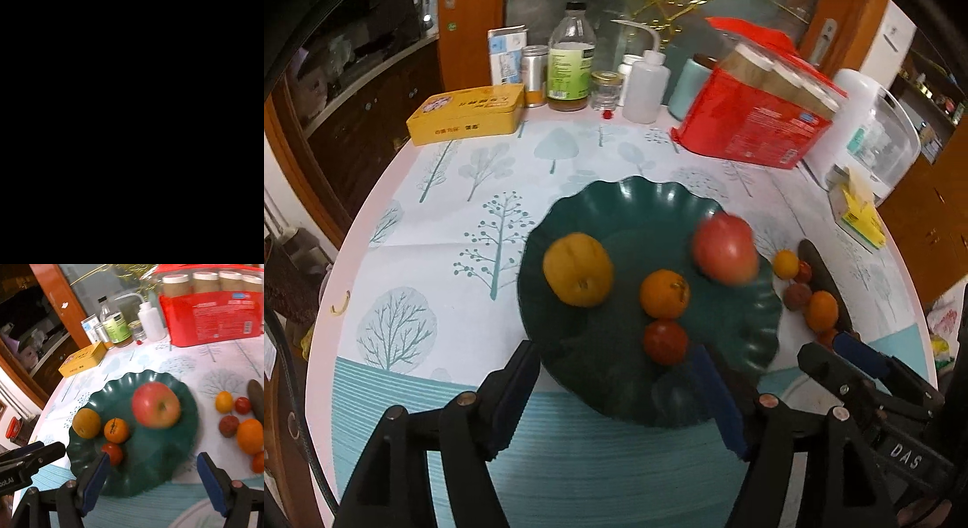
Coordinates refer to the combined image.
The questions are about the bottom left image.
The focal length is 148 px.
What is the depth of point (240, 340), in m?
0.317
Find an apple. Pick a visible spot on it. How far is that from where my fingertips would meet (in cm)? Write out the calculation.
Where the fingertips would meet: at (154, 455), depth ≈ 12.9 cm
Apple: at (156, 404), depth ≈ 19.5 cm
Ahead = object depth - fingertip depth = 19.5 - 12.9 = 6.6 cm
Right of the fingertips ≈ 0.3 cm
Down from the fingertips ≈ -5.0 cm
Total distance = sqrt(ahead^2 + right^2 + down^2) = sqrt(6.6^2 + 0.3^2 + (-5.0)^2) = 8.3 cm
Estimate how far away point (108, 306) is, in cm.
36.4
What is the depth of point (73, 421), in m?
0.241
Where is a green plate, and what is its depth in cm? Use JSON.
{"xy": [167, 465], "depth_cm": 17.7}
